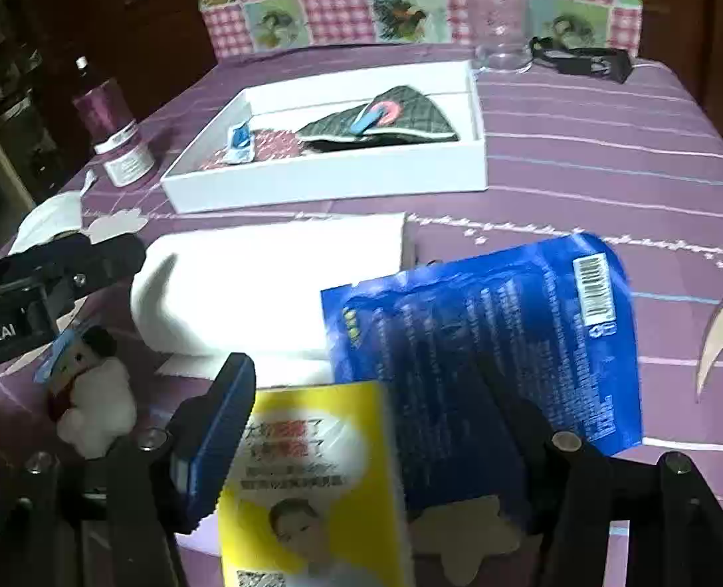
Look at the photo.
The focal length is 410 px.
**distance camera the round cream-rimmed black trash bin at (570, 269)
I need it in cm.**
Not found

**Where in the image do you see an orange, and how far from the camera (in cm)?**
No orange visible

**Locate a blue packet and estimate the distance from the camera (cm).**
(494, 331), 15.3 centimeters

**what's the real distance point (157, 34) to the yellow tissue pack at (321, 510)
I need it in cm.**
About 98.5 centimeters

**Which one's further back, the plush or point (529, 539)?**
The plush

